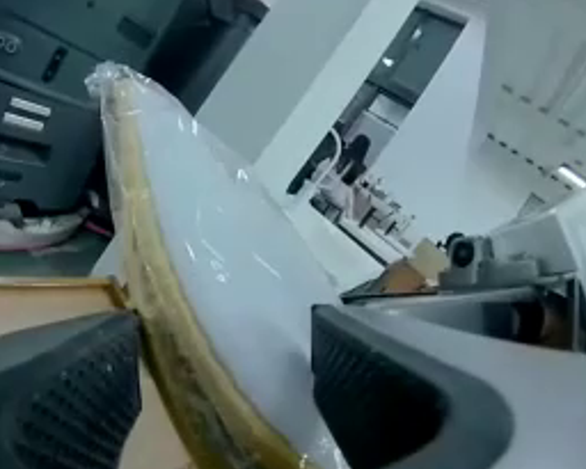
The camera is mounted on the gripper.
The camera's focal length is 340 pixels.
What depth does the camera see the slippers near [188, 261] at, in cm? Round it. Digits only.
10
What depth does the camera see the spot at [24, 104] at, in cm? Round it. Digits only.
56
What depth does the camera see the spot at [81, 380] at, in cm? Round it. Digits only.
7
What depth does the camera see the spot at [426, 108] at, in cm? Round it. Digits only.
547
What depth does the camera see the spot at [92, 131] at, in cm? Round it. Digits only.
76
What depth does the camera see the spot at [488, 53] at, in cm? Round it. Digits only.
285
